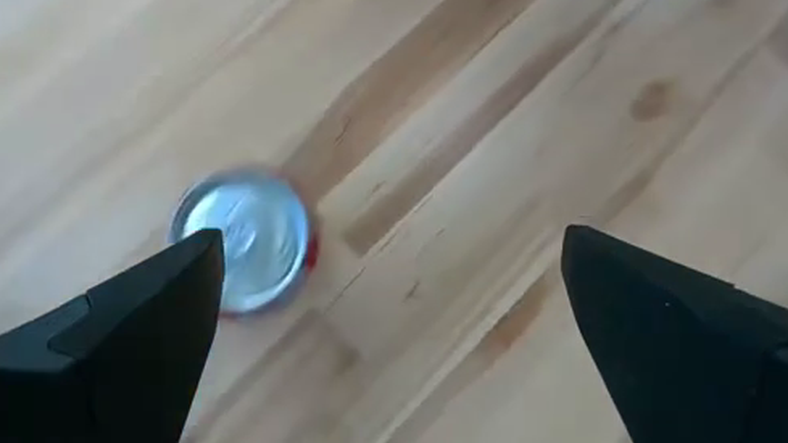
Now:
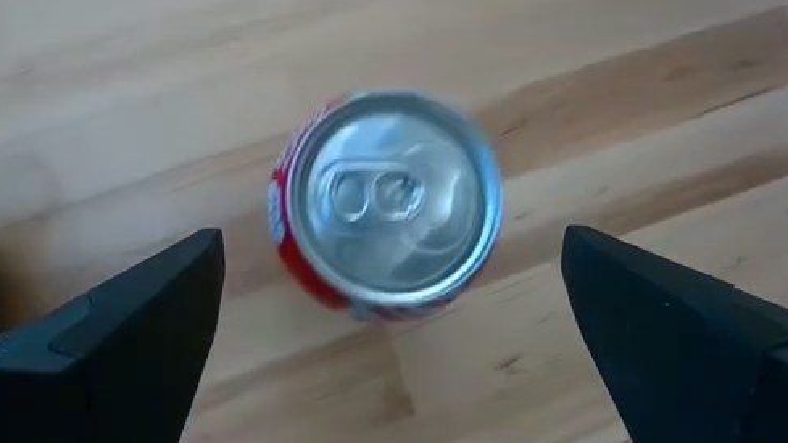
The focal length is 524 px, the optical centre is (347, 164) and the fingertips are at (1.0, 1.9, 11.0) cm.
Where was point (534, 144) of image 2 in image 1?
[365, 132]
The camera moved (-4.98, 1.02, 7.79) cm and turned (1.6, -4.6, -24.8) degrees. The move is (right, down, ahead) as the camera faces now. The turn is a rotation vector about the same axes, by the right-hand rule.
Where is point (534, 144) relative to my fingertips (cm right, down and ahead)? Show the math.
Same point in image 1: (365, 132)
Lens distortion: small
With the camera's turn undone = (365, 132) rotated by (-1.6, 4.6, 24.8) degrees = (415, 166)
Disparity in x = 415 - 534 = -119 px
Pixels from centre = 415 - 347 = 68 px
Depth = (focal length * move right - pixels from centre * move ahead) / disparity = (524 * (-4.98) - 68 * 7.79) / (-119) = (-2609.52 - 529.72) / (-119) = -3139.24 / (-119) = 26.4 cm
Right of the camera = (x - centre x) * depth / focal length = (534 - 347) * 26.4 / 524 = 9.4 cm
Down from the camera = (y - centre y) * depth / focal length = (144 - 164) * 26.4 / 524 = -1.0 cm
From the fingertips = (right, down, depth) - fingertips = (9.4, -1.0, 26.4) - (1.0, 1.9, 11.0) = (8.4, -2.9, 15.4) cm
Is that point where the fingertips would close? no
